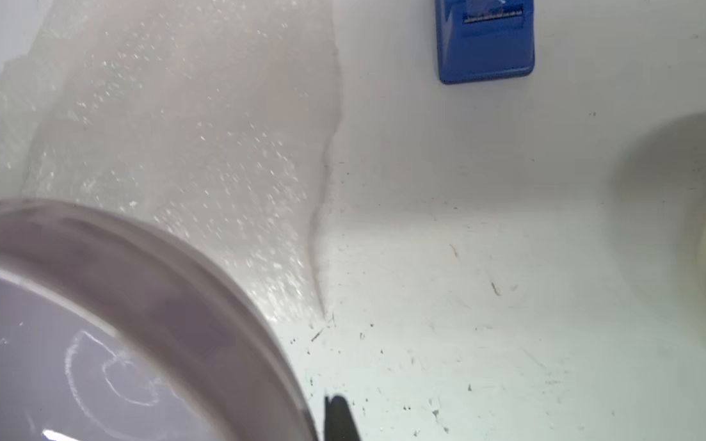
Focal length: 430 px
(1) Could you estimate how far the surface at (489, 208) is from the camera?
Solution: About 29.7 cm from the camera.
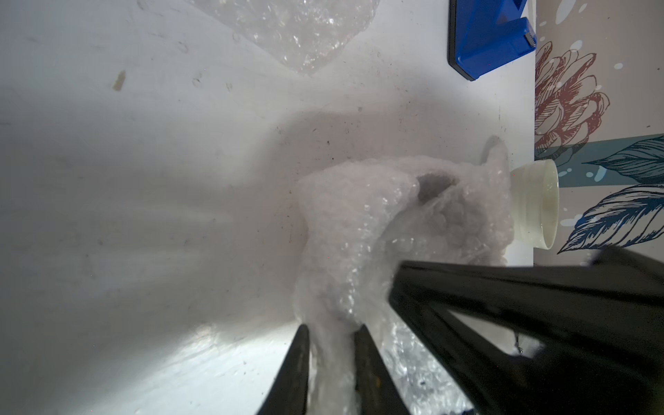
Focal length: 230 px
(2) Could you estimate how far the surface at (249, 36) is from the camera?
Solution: About 12.1 cm from the camera.
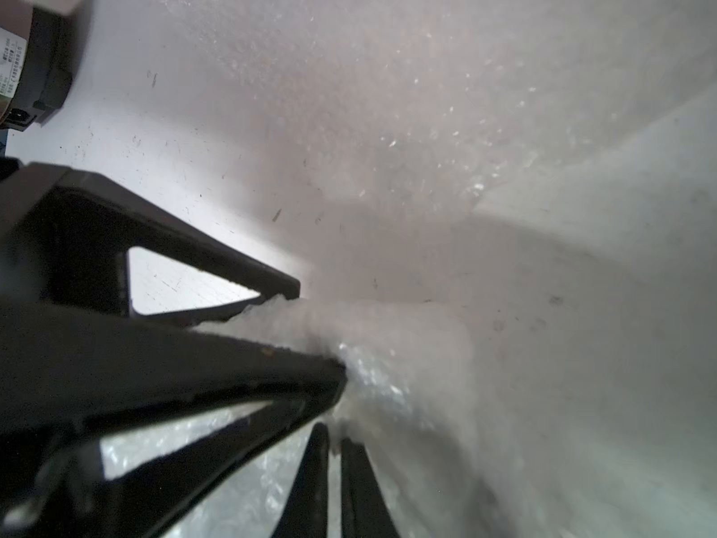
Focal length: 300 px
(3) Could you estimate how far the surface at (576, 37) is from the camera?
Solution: About 11.5 cm from the camera.
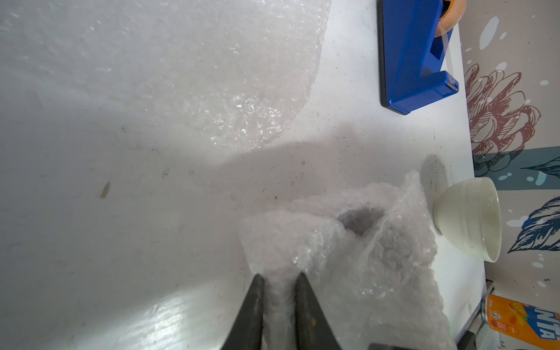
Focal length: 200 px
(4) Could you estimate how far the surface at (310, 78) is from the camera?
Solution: About 18.7 cm from the camera.
